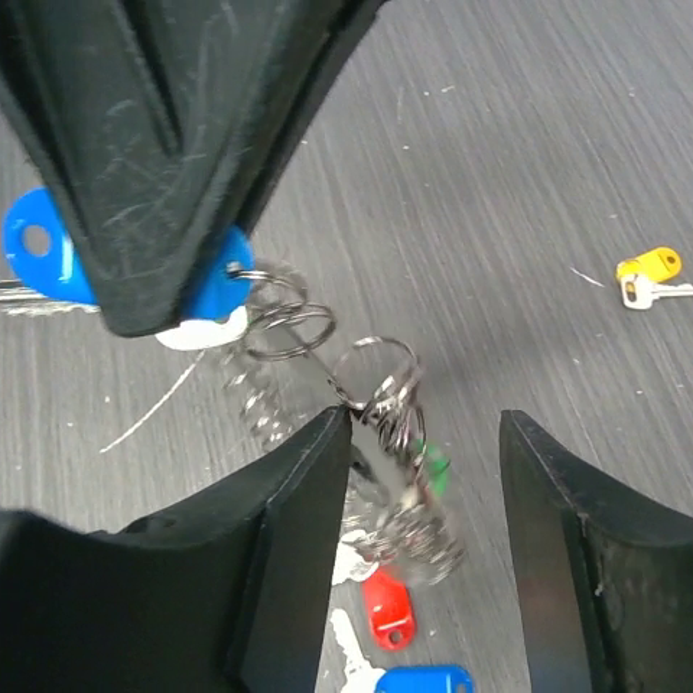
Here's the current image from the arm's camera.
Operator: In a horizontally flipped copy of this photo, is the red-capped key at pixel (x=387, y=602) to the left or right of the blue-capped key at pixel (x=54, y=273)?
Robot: Left.
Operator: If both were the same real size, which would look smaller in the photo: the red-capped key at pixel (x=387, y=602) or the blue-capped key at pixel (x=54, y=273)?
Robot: The red-capped key.
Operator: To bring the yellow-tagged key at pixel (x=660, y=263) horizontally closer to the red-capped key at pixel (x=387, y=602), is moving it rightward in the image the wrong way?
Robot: Yes.
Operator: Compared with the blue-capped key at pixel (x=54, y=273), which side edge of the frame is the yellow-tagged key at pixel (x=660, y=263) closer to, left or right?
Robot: Right.
